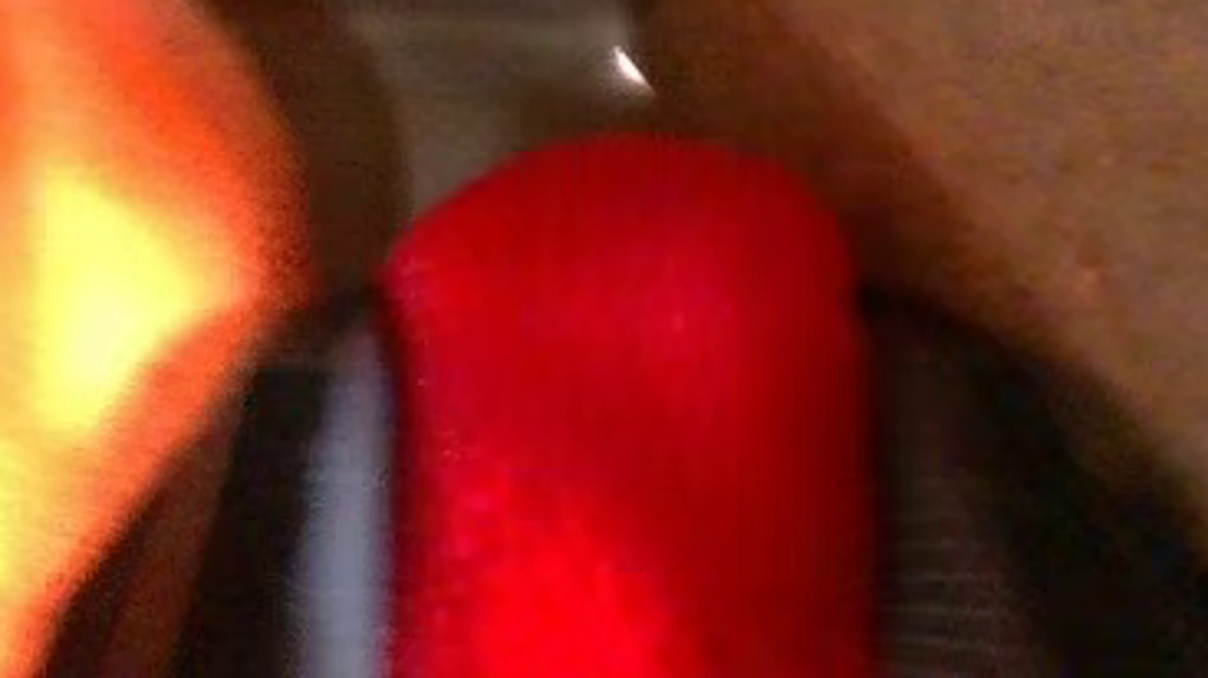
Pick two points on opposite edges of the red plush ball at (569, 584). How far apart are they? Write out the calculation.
True span ≈ 3.0 cm
Edge pixels: (397, 574), (870, 604)
Span in pixels = √((870 − 397)² + (604 − 574)²) = 474 px
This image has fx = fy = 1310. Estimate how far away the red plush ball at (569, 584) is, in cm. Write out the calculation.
Distance from the camera = focal length × true span / span in pixels = 1310 × 3.0 / 474 = 8.3 cm
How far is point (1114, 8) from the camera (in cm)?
7.4
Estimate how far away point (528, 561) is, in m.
0.08
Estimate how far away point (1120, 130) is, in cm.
7.6
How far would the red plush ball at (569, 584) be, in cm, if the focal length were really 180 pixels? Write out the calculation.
Distance from the camera = focal length × true span / span in pixels = 180 × 3.0 / 474 = 1.1 cm
